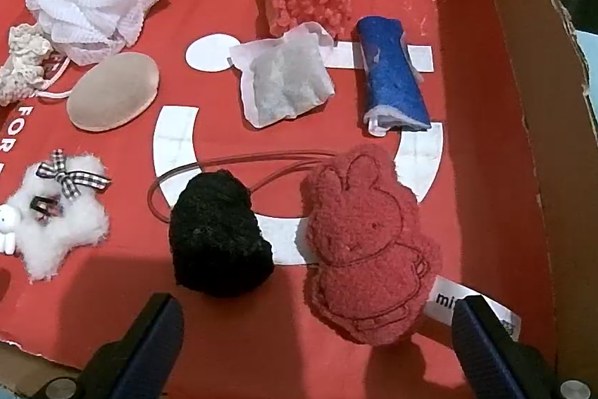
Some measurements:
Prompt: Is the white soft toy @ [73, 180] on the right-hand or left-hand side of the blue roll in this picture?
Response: left

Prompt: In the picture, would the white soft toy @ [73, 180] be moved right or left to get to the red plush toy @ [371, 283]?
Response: right

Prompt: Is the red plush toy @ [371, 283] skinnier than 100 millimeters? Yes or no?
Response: yes

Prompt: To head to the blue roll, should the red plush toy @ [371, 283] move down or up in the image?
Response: up

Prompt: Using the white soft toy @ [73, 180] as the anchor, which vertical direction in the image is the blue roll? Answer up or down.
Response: up

